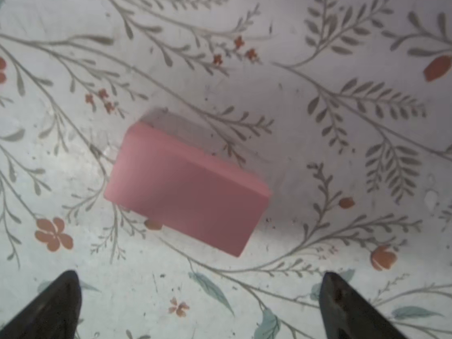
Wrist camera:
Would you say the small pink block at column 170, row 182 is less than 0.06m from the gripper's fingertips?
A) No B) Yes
B
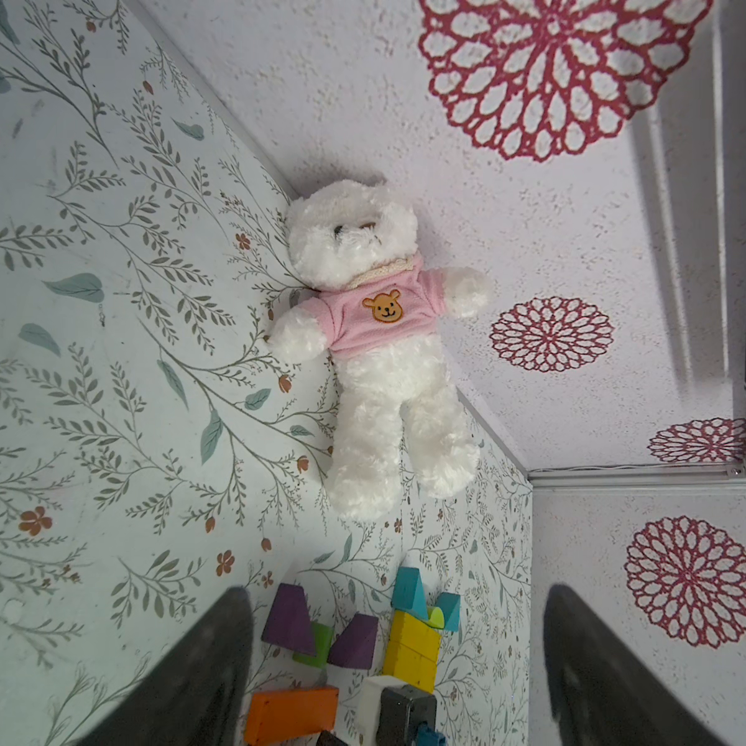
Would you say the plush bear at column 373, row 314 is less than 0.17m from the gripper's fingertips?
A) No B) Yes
A
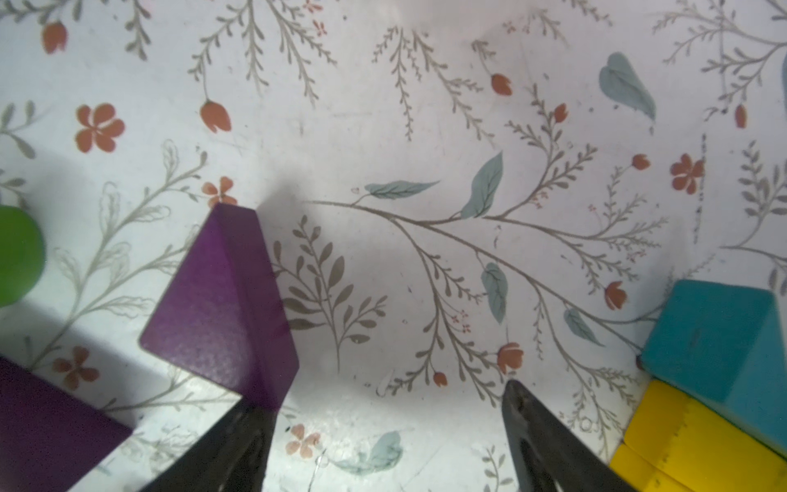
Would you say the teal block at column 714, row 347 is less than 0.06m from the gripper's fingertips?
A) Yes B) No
B
